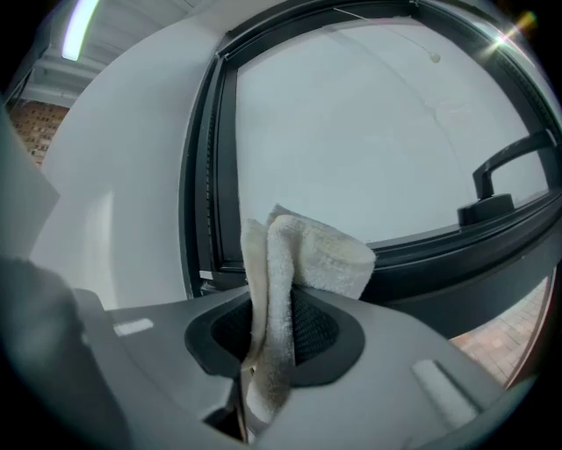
At what distance from the camera does point (x=279, y=270) appear?
A: 12.8 cm
B: 9.1 cm
C: 6.5 cm
=> B: 9.1 cm
Point (x=347, y=275) is how far from the camera?
A: 9.0 cm
B: 19.2 cm
C: 40.7 cm
D: 86.6 cm
=> A: 9.0 cm
Depth reading at point (x=257, y=278)?
A: 9.0 cm
B: 4.3 cm
=> A: 9.0 cm
Which one is closer up, point (x=314, y=248) or point (x=200, y=327)?
A: point (x=314, y=248)
B: point (x=200, y=327)
=> B: point (x=200, y=327)
How far off is the white cloth at (x=303, y=255) from whoever took this picture?
A: 4.8 cm
B: 9.6 cm
=> B: 9.6 cm
i need the depth for point (x=308, y=323)
A: 3.6 cm
B: 7.2 cm
=> B: 7.2 cm
Please estimate how far the white cloth at (x=303, y=255) lies from point (x=308, y=323).
A: 4.7 cm
B: 7.4 cm
=> A: 4.7 cm
